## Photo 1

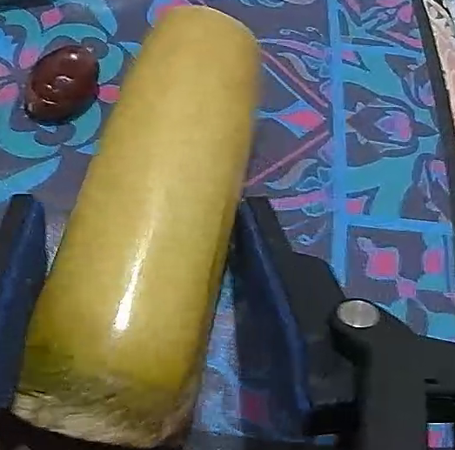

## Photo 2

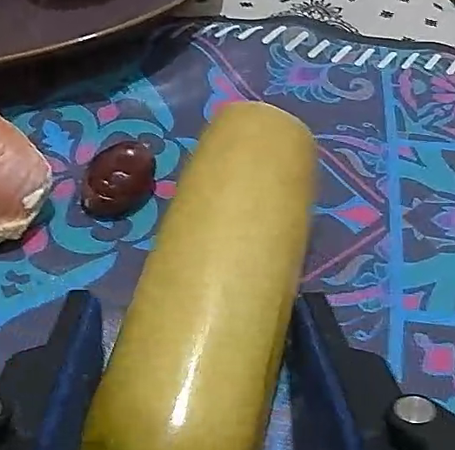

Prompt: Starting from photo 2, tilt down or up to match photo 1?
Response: down

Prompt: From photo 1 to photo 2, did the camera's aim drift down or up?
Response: up

